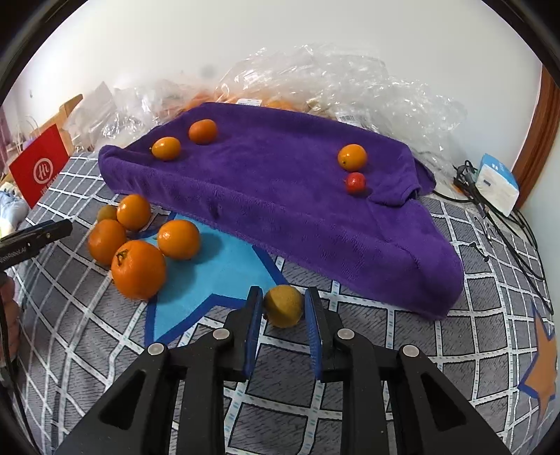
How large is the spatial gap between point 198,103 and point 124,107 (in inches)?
6.39

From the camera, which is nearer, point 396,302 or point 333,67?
point 396,302

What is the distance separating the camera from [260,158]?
240 mm

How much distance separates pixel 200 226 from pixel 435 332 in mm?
206

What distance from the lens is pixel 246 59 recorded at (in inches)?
11.62

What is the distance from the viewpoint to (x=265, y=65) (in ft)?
0.992

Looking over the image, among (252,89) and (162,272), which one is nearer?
(162,272)

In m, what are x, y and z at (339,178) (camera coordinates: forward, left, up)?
(0.221, -0.060, 0.065)

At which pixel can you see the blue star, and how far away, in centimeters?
[214,270], 14.9 centimeters

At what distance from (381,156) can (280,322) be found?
0.242m

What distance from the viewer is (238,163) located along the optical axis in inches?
9.07

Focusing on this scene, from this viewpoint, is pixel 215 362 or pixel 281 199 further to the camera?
pixel 281 199

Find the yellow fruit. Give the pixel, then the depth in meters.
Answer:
[282,305], 0.106 meters

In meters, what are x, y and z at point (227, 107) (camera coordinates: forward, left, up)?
(0.298, 0.093, 0.214)

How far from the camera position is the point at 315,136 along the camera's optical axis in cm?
27.5

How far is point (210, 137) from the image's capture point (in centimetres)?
25.9

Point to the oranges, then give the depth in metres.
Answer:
(138, 270), 0.111 metres

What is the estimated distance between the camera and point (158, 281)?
0.123m

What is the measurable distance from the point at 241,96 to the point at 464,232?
16.18 inches

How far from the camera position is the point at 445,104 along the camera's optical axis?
21.7cm
